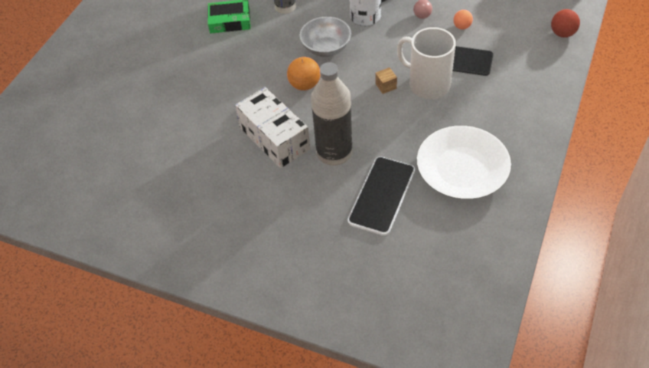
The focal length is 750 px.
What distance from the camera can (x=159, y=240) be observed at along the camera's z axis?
1.305 m

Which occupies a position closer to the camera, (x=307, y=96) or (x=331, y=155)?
(x=331, y=155)

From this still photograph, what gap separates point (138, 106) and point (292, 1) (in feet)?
1.337

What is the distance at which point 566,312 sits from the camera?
7.068 ft

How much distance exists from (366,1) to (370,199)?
1.509 ft

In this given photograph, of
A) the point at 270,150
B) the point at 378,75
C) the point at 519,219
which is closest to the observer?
the point at 519,219

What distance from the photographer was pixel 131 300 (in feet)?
7.388

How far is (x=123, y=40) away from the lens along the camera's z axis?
1618 mm

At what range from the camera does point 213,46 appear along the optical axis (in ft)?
5.222

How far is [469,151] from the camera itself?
1.381m

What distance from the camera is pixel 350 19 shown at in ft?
5.293

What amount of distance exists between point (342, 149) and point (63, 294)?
1.300 m

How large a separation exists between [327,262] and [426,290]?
172mm

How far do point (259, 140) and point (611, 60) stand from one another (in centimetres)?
181.9

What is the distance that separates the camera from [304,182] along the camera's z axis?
53.69 inches

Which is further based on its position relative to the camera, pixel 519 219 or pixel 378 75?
pixel 378 75

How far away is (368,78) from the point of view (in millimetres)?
1511

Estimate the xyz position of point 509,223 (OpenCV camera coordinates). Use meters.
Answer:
(0.317, 0.068, 1.287)

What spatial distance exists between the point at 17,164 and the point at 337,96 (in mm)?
636

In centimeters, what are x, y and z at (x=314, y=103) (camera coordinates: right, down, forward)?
(-1.8, -13.6, 127.4)

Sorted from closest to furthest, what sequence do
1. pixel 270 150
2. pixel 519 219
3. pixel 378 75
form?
1. pixel 519 219
2. pixel 270 150
3. pixel 378 75

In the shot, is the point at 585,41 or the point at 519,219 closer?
the point at 519,219

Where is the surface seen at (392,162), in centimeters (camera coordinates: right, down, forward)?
(12.5, -3.8, 136.9)
